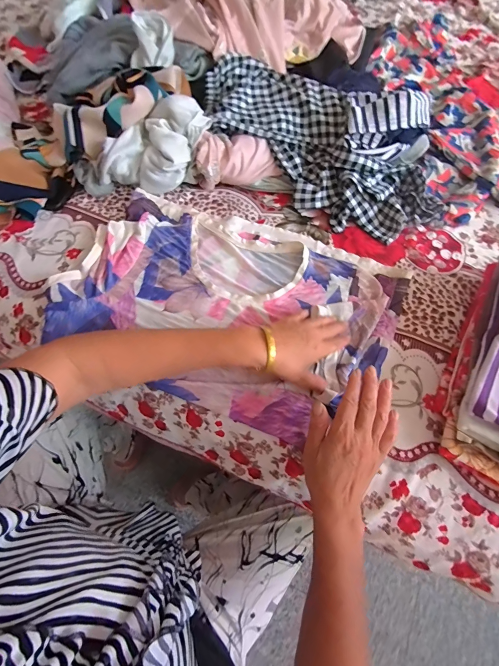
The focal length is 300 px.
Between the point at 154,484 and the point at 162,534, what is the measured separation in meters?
0.41

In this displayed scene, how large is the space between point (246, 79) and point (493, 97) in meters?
0.55

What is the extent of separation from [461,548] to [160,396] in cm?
40.5

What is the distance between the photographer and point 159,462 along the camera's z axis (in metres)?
0.82

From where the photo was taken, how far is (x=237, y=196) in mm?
566

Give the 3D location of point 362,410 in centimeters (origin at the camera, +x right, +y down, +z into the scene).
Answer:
(12.3, 8.4, 33.2)

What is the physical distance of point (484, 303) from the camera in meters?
0.43

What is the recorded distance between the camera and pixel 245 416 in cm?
39.1

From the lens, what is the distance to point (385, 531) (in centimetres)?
36.9

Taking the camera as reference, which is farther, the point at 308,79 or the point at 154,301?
the point at 308,79

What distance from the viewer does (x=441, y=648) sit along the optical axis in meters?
0.67

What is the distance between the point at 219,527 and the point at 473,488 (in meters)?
0.36

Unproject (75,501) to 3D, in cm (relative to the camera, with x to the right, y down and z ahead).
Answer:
(-26.3, 25.4, 45.8)

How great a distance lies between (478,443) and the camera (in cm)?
34.7

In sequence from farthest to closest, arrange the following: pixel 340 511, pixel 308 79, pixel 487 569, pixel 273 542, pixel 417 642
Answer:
pixel 417 642 > pixel 308 79 > pixel 273 542 > pixel 487 569 > pixel 340 511

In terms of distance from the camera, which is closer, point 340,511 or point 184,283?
point 340,511

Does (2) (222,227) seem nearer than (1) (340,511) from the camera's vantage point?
No

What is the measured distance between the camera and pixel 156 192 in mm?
552

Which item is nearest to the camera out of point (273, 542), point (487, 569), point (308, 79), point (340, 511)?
point (340, 511)

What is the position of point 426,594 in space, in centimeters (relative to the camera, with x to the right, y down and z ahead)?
(41.5, 61.3, 71.3)

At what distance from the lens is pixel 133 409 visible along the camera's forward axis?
0.44 meters

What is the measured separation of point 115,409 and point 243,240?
333 mm

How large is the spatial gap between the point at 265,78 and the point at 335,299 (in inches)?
17.72
